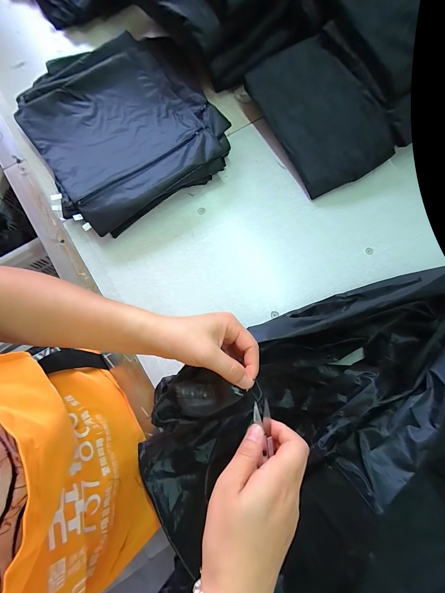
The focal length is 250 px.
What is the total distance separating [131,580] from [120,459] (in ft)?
4.008

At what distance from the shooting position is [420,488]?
14.82 inches

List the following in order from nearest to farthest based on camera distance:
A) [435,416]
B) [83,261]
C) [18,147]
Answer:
1. [435,416]
2. [83,261]
3. [18,147]

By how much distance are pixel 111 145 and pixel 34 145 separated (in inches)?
5.85

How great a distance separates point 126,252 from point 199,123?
0.957 ft

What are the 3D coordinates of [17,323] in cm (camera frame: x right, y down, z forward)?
(-21.0, 2.8, 25.7)

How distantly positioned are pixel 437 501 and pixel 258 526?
371 mm

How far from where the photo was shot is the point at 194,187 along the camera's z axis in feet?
1.613

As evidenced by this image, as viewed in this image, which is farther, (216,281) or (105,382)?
(216,281)

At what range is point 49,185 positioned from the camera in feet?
1.589

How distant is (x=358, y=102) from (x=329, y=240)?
28.4cm

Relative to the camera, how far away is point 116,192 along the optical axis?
444mm

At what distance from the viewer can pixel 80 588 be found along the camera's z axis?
0.663 ft

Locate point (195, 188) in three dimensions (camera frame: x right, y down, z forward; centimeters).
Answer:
(-5.3, -21.3, 49.3)

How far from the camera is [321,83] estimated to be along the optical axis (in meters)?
0.498

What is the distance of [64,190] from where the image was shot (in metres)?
0.461

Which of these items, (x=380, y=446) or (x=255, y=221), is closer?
(x=380, y=446)

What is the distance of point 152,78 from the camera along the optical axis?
1.746 ft

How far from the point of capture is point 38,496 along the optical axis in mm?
147

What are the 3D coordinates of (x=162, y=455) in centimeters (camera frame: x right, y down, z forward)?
(-8.2, 22.0, 34.7)

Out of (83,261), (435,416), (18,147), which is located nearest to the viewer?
(435,416)

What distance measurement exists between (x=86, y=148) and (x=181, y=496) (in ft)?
2.036

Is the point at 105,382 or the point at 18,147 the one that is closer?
the point at 105,382
